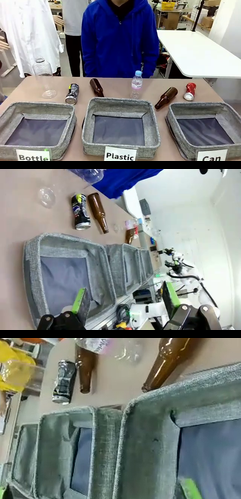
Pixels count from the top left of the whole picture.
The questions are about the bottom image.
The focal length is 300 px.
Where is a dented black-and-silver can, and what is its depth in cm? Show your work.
Location: (64, 381)
Endpoints: (61, 402), (68, 362)
Apparent size = √((68 − 61)² + (402 − 362)²) = 41 px
Real size ≈ 12.8 cm
Depth = focal length × real size ÷ apparent size = 300 × 12.8 ÷ 41 = 93.7 cm
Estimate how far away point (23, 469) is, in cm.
102.7
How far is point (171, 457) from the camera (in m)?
0.439
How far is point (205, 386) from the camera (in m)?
0.328
